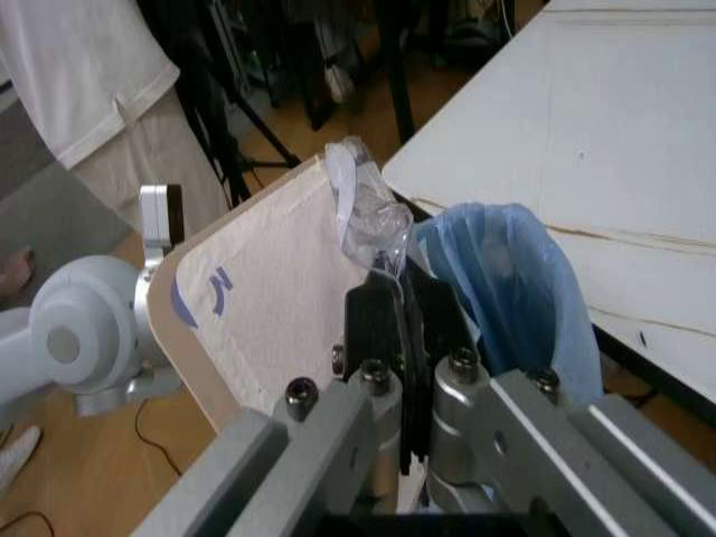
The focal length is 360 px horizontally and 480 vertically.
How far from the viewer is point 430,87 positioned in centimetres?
212.9

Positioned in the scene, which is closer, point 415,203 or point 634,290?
point 634,290

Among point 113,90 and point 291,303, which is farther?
point 113,90

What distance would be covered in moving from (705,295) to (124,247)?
8.301ft

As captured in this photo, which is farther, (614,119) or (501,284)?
(614,119)

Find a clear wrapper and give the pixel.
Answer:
[369,218]

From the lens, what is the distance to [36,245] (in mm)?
2505

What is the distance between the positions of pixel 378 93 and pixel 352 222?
232.2 cm

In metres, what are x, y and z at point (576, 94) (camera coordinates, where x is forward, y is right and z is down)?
(0.511, 0.315, -0.184)

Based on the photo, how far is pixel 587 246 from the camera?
1.248 ft

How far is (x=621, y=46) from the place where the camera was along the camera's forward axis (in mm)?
533

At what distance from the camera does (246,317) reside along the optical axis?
15.9cm

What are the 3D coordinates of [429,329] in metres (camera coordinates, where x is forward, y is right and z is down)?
(0.104, 0.021, 0.013)

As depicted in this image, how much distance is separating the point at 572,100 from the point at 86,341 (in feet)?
1.997

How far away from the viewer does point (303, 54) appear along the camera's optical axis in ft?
7.056

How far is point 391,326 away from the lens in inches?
4.17

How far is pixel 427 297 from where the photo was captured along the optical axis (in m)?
0.115

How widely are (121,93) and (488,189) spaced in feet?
2.458
